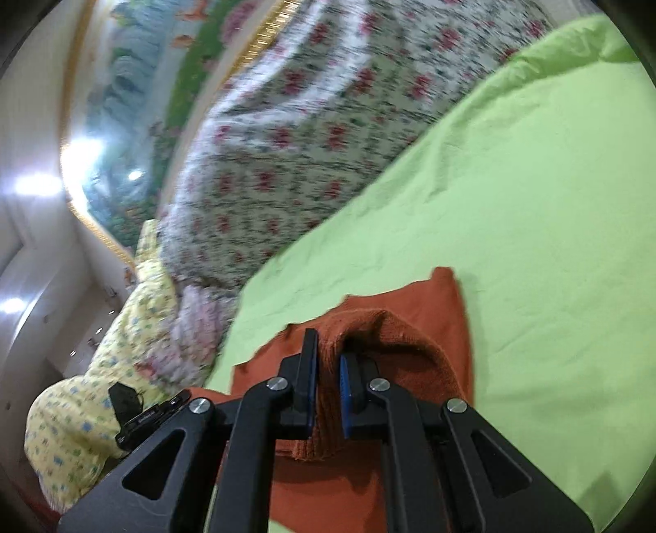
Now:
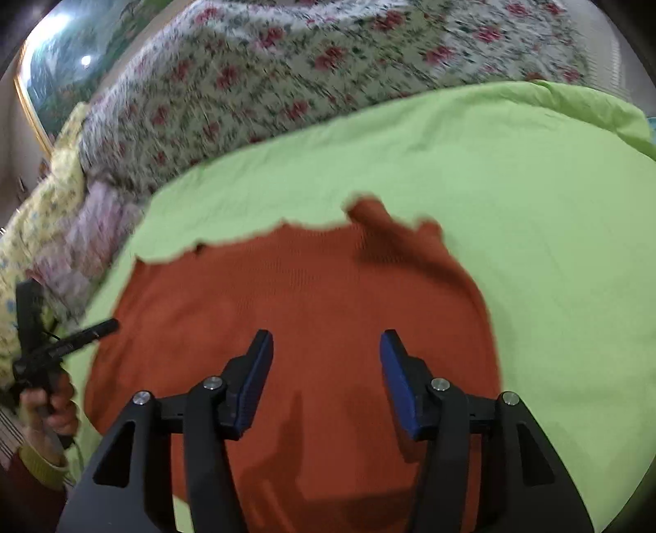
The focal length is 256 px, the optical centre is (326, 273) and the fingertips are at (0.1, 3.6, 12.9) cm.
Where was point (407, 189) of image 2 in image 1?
[437, 235]
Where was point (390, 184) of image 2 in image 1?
[423, 236]
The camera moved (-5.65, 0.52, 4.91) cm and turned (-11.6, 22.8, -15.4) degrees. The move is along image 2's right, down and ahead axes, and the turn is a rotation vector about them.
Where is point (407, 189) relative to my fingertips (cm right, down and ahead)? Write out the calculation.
In image 1: (437, 235)
Lens distortion: small
With the camera's turn undone = (437, 235) rotated by (11.6, -22.8, 15.4) degrees = (344, 202)
Disparity in x = 344 - 407 = -63 px
Pixels from centre = 344 - 326 = 18 px
Depth = (focal length * move right - pixels from centre * move ahead) / disparity = (256 * (-5.65) - 18 * 4.91) / (-63) = (-1446.4 - 88.38) / (-63) = -1534.78 / (-63) = 24.4 cm
Right of the camera: about 8.3 cm
Down from the camera: about -8.7 cm
Offset = (right, down, depth) - fingertips = (8.3, -8.7, 24.4) - (0.1, 3.6, 12.9) = (8.2, -12.3, 11.5) cm
Between the fingers? no
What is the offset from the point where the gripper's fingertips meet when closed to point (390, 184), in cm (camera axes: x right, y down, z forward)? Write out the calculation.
In image 1: (423, 236)
Lens distortion: small
With the camera's turn undone = (423, 236) rotated by (11.6, -22.8, 15.4) degrees = (332, 199)
Disparity in x = 332 - 390 = -58 px
Pixels from centre = 332 - 326 = 6 px
Depth = (focal length * move right - pixels from centre * move ahead) / disparity = (256 * (-5.65) - 6 * 4.91) / (-58) = (-1446.4 - 29.46) / (-58) = -1475.86 / (-58) = 25.4 cm
Right of the camera: about 6.7 cm
Down from the camera: about -9.5 cm
Offset = (right, down, depth) - fingertips = (6.7, -9.5, 25.4) - (0.1, 3.6, 12.9) = (6.6, -13.1, 12.5) cm
Between the fingers? no
